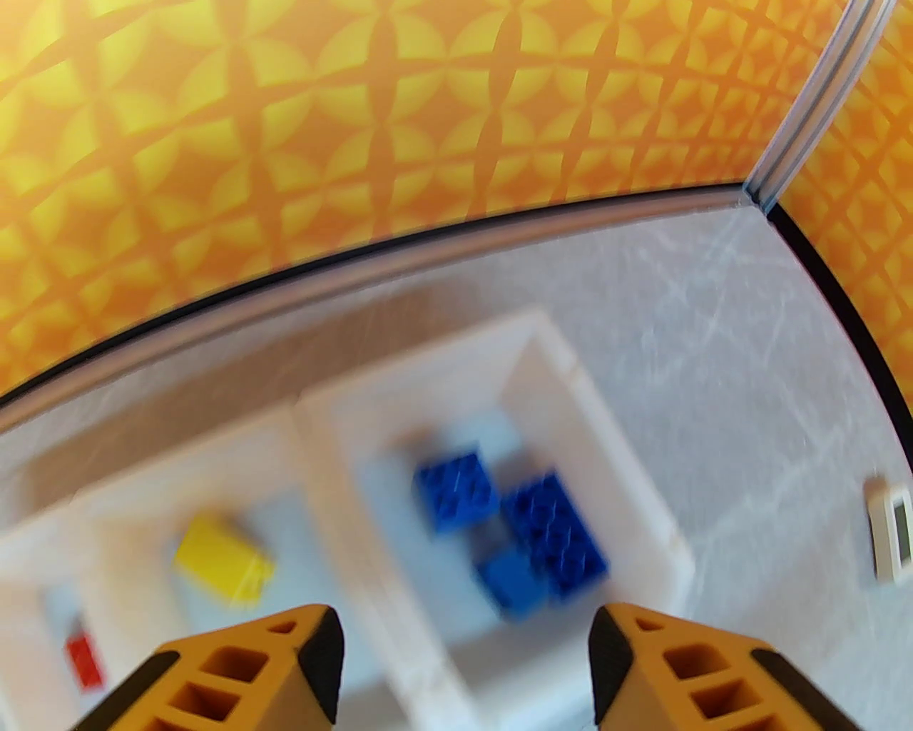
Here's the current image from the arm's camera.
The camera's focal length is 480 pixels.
Quick one: tapping the dark blue square lego seen at (458, 493) to move it nearer the yellow lego seen at (217, 560). left or right side, as seen in the image? Right.
If I put my fingers on the left side of the dark blue square lego seen at (458, 493), from the camera's view, are they between the dark blue square lego seen at (458, 493) and the yellow lego seen at (217, 560)? Yes.
